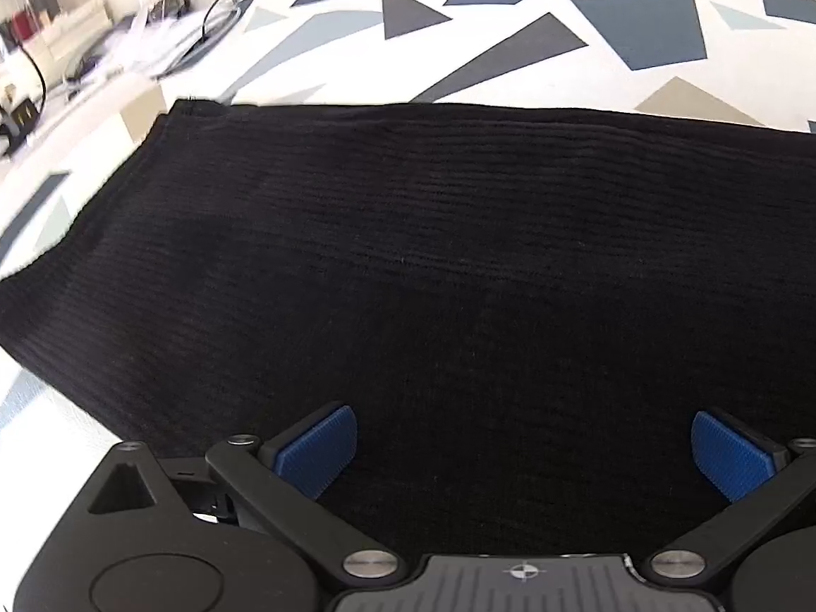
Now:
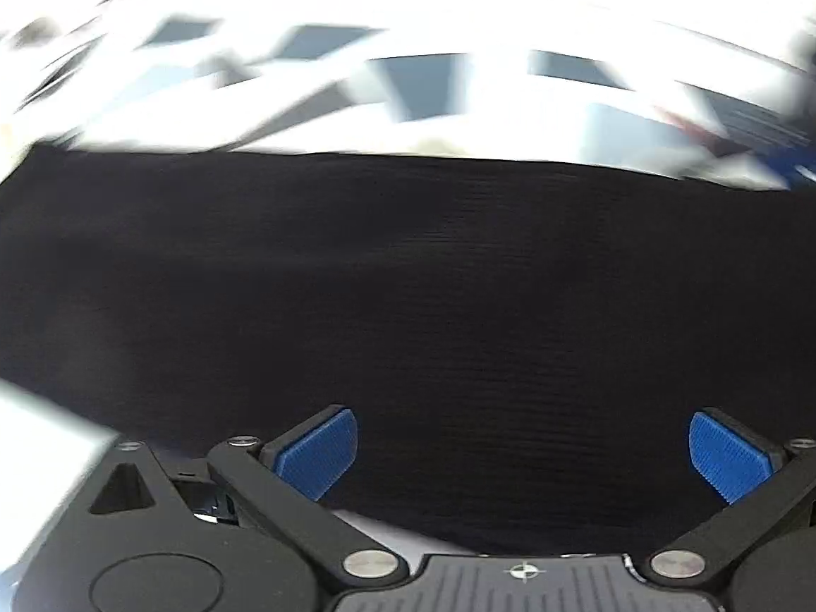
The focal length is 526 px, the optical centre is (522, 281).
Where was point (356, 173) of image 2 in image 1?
[590, 148]
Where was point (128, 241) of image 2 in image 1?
[272, 251]
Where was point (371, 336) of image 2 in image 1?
[640, 400]
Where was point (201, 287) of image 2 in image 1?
[378, 320]
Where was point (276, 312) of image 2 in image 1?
[495, 362]
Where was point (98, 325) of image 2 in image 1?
[231, 373]
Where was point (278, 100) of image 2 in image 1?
[464, 56]
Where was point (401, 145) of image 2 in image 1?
[635, 107]
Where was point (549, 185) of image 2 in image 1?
out of view
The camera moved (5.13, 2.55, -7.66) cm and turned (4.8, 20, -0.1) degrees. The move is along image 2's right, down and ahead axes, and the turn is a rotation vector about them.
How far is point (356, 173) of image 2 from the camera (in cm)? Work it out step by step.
In image 1: (590, 148)
Lens distortion: too large to triangulate
Depth by eye: about 30.4 cm
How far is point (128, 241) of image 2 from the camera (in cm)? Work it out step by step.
In image 1: (272, 251)
Lens distortion: too large to triangulate
Depth by eye: about 23.9 cm
